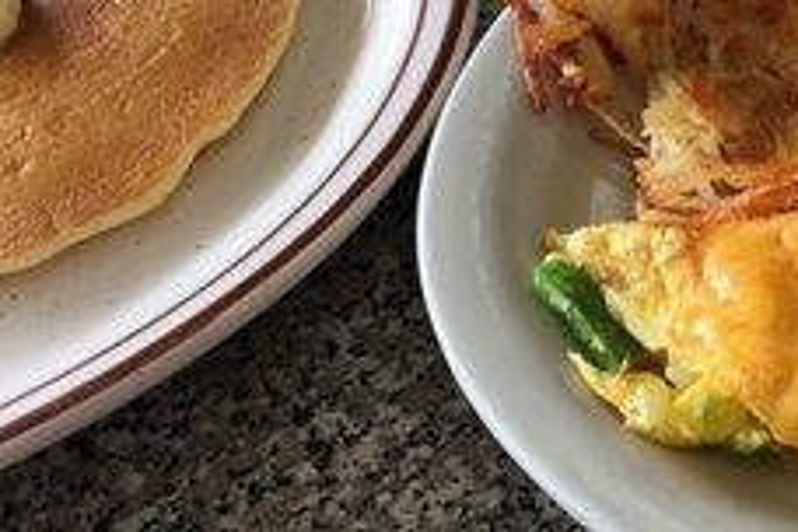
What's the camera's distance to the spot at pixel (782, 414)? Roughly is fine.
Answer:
around 54 centimeters
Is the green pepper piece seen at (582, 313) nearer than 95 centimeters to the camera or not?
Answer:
yes
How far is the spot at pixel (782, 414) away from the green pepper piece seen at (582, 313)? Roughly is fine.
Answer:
around 5 centimeters
